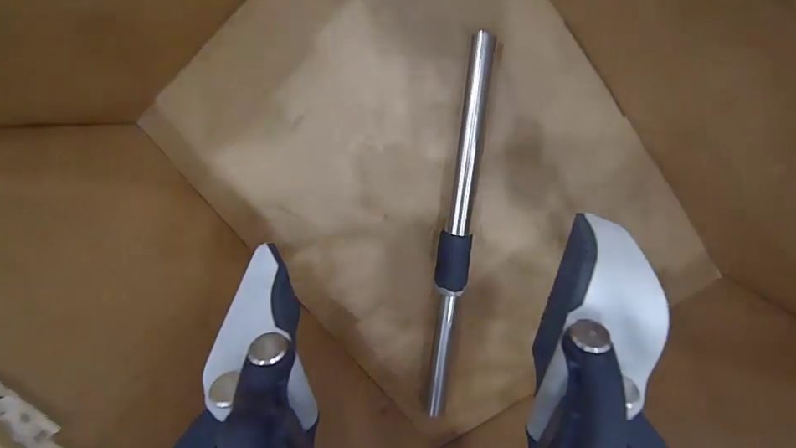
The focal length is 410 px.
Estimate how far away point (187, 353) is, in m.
0.180
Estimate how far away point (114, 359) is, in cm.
15.2
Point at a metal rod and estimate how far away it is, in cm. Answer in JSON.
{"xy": [471, 131], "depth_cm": 21.4}
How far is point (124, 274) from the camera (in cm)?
17.7
